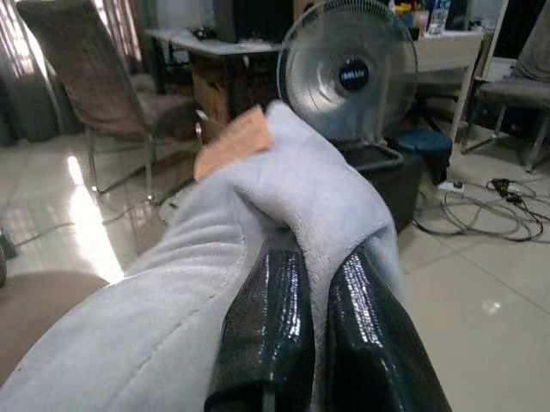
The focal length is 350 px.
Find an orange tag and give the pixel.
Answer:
(232,142)

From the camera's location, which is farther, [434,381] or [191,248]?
[191,248]

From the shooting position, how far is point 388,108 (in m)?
1.100

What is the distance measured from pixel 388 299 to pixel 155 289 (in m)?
0.064

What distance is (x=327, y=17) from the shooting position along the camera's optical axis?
1.008 meters

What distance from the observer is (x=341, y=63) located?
3.348ft

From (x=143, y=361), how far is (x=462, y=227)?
147.1 cm

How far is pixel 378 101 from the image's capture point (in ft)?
3.538

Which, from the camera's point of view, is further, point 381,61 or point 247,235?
point 381,61

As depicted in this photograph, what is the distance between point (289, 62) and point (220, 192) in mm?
968

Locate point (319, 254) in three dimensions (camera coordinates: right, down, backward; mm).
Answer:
(9, 10, -75)

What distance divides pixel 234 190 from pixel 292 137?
42 millimetres

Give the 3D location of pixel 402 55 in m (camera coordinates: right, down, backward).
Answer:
(0.382, -0.469, -1.077)

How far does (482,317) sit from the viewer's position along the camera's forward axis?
39.42 inches

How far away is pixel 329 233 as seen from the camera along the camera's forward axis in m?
0.079

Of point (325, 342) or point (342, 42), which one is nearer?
point (325, 342)

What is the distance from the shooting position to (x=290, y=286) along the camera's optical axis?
0.066 metres

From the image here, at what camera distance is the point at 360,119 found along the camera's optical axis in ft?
3.547
